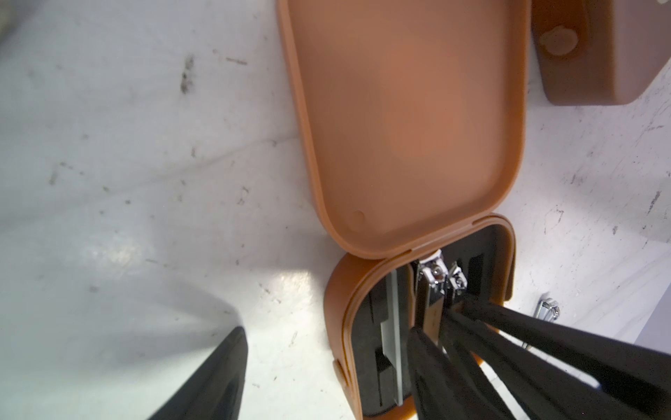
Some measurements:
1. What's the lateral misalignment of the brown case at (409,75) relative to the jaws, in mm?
29 to the right
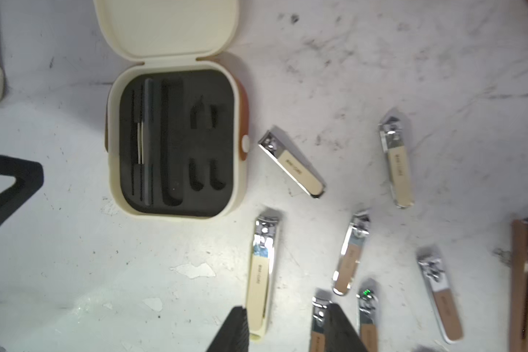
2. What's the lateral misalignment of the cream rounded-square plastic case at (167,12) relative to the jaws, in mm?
82 to the left
